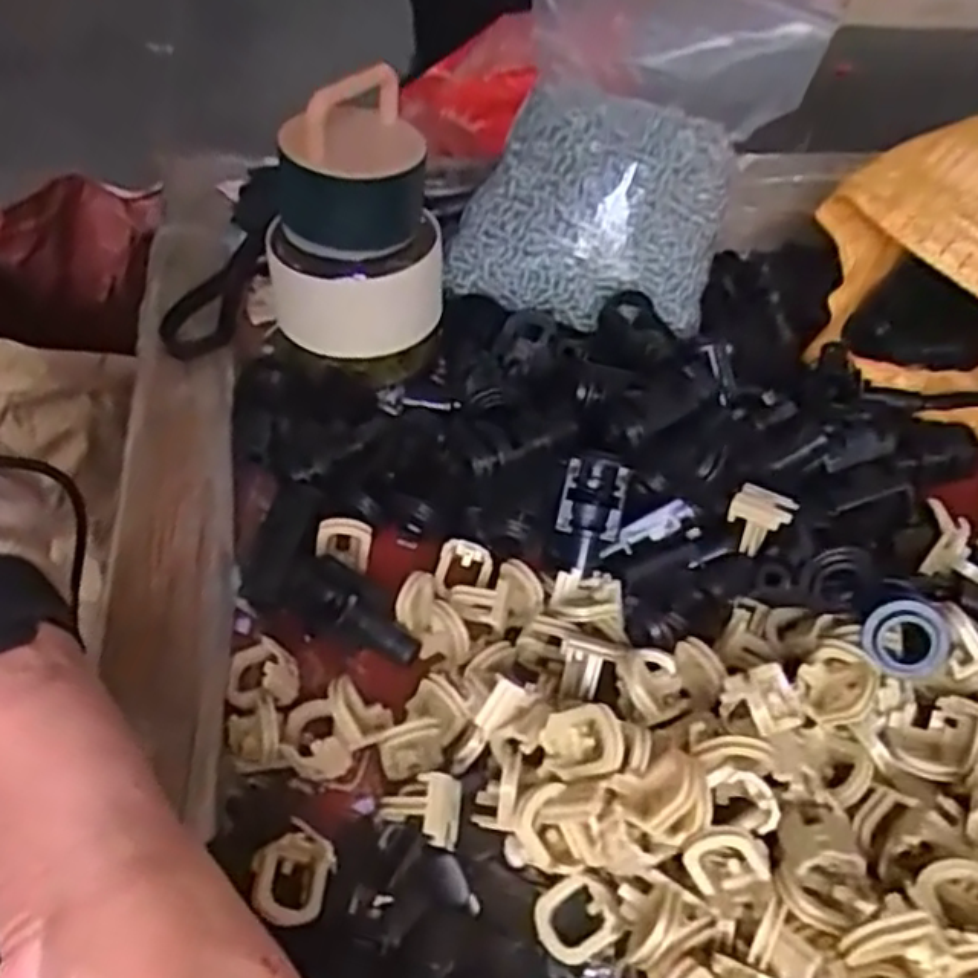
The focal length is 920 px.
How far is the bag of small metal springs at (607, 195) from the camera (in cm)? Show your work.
Endpoints: (468, 202), (712, 260)
True size ≈ 12.5 cm
Apparent size = √((712 - 468)² + (260 - 202)²) = 251 px
Depth = focal length · true size / apparent size = 920 · 12.5 / 251 = 45.8 cm
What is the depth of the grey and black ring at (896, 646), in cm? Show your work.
Endpoints: (860, 639), (951, 639)
True size ≈ 3.1 cm
Apparent size = 951 - 860 = 91 px
Depth = focal length · true size / apparent size = 920 · 3.1 / 91 = 31.3 cm
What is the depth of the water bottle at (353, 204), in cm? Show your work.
Endpoints: (337, 80), (376, 385)
True size ≈ 13.6 cm
Apparent size = √((376 - 337)² + (385 - 80)²) = 307 px
Depth = focal length · true size / apparent size = 920 · 13.6 / 307 = 40.8 cm
